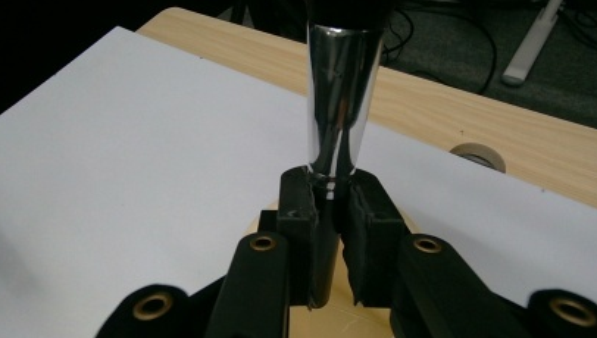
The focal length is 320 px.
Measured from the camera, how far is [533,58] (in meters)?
1.183

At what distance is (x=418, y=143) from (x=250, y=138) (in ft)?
0.537

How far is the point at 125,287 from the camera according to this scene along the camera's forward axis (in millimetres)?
270

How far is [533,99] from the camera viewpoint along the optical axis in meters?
1.155

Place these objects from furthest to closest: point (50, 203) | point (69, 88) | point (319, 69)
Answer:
point (69, 88) > point (50, 203) > point (319, 69)

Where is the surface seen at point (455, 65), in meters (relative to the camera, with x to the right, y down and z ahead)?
(0.639, -0.423, 1.309)

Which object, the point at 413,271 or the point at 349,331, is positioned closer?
the point at 413,271

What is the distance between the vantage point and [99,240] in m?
0.301

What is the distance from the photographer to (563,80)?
3.848ft

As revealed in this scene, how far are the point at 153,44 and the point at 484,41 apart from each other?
1371 millimetres

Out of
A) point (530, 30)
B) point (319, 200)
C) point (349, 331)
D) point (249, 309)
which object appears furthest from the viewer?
point (530, 30)

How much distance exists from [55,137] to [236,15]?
3.679 feet

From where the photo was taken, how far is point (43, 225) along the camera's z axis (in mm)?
324

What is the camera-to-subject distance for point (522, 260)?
22.6cm

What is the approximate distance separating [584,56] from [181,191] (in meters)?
1.555

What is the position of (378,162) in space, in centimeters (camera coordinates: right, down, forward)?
(7.2, -0.6, 28.9)

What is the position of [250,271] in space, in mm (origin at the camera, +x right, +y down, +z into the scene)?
(-9, 20, 62)

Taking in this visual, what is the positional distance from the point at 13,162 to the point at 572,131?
2.003 ft

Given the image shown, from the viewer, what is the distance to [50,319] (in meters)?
0.268

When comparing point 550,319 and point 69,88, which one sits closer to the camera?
point 550,319

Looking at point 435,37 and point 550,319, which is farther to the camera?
point 435,37

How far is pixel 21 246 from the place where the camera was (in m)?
0.315

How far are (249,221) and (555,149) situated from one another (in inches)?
11.16
